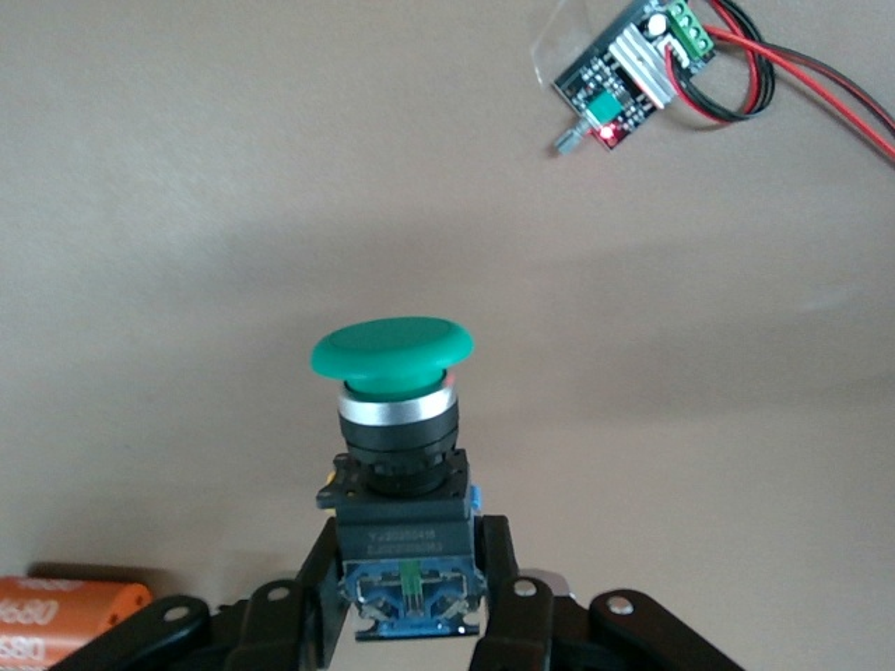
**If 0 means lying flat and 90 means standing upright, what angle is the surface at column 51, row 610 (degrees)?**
56

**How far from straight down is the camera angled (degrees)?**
19

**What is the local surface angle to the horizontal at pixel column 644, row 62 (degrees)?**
2

